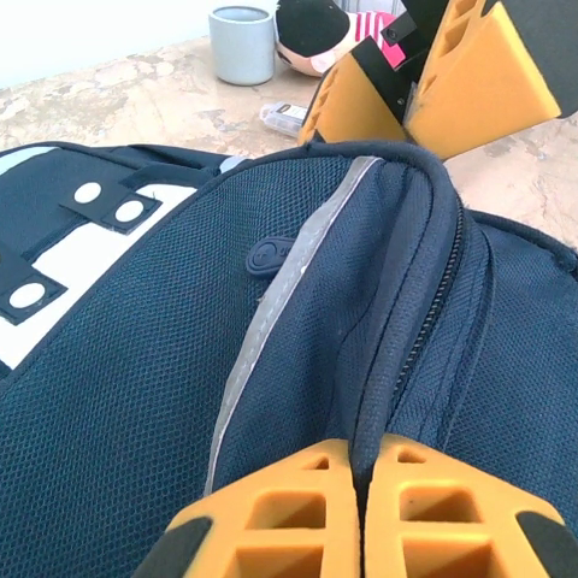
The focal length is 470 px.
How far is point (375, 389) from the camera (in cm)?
8.5
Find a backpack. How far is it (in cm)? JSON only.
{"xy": [283, 301], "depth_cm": 11.3}
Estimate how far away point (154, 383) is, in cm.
13.1
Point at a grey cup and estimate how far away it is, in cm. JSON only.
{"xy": [241, 29], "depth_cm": 52.2}
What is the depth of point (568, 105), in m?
0.128
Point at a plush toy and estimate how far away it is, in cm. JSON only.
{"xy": [318, 33], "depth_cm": 55.4}
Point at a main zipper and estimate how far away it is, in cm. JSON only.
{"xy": [454, 258], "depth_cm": 10.6}
